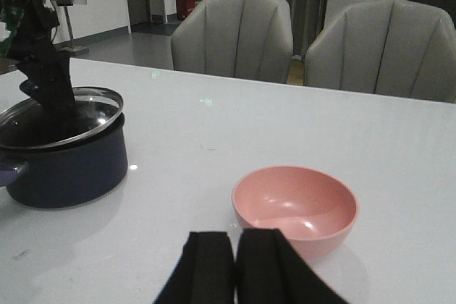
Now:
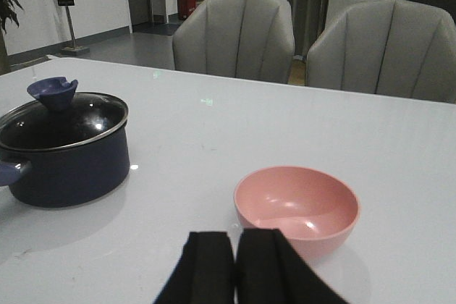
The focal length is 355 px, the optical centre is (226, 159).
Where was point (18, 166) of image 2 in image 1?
[15, 166]
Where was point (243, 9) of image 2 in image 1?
[242, 8]
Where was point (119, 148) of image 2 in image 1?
[116, 148]
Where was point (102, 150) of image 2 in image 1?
[100, 151]
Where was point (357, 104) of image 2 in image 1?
[356, 104]
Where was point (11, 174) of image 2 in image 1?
[8, 175]
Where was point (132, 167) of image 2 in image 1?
[131, 167]
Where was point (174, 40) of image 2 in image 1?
[172, 40]
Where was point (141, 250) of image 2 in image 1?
[139, 251]
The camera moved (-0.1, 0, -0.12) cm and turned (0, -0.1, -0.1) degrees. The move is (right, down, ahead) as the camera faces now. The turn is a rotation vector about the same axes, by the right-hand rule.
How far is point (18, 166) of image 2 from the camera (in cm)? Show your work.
Same point in image 1: (15, 166)
Lens distortion: small
Without the rotation = (15, 166) rotated by (0, 0.1, 0.1) degrees = (16, 166)
Shift in x = 16 - 18 = -2 px, too small to triangulate
Depth ≈ 41.2 cm
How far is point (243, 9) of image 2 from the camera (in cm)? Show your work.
Same point in image 1: (242, 8)
Lens distortion: small
Without the rotation = (242, 8) rotated by (0, 0.1, 0.1) degrees = (243, 8)
Shift in y = 8 - 9 = -1 px, too small to triangulate
Depth ≈ 139.4 cm
